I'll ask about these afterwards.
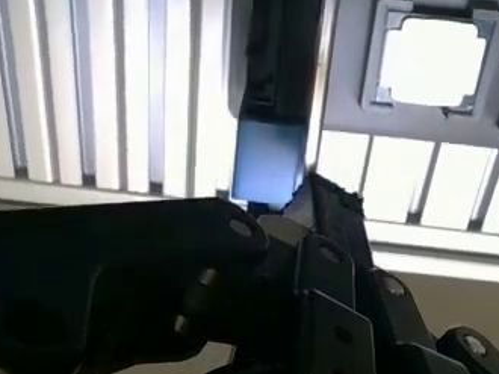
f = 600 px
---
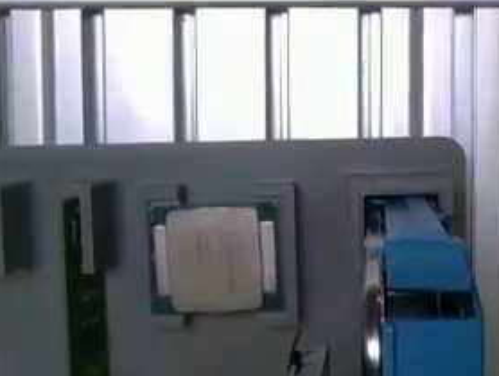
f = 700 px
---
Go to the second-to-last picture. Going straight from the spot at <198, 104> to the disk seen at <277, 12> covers 0.180 m.
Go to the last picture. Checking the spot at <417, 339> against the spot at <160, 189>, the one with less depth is the spot at <417, 339>.
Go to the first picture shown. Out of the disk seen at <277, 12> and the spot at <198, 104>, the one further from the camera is the spot at <198, 104>.
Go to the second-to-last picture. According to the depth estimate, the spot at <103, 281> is 0.085 m from the camera.
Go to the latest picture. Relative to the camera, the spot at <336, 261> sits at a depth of 0.293 m.
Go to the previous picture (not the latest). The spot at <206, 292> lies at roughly 0.100 m from the camera.
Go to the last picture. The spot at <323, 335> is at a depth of 0.296 m.
